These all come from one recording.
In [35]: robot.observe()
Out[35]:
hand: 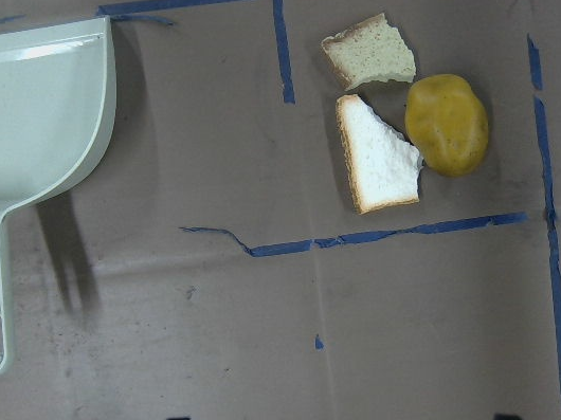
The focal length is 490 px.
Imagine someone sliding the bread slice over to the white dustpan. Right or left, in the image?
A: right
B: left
B: left
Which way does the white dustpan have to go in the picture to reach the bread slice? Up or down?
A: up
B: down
B: down
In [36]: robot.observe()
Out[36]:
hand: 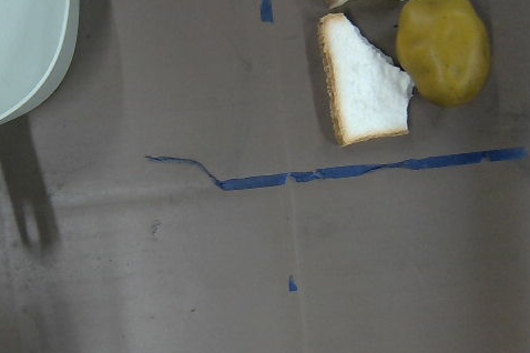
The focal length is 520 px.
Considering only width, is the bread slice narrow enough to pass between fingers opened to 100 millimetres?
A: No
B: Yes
B: Yes
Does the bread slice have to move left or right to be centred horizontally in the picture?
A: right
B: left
B: left
